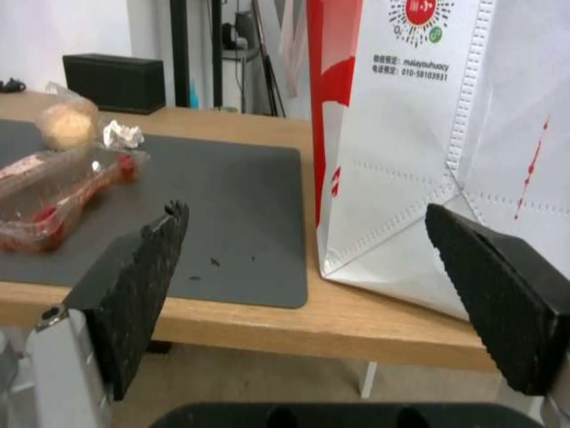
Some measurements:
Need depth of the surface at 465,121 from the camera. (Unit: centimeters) approx. 22.5 cm
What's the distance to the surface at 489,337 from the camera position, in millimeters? approx. 88 mm
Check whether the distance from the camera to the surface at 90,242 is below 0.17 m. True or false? false
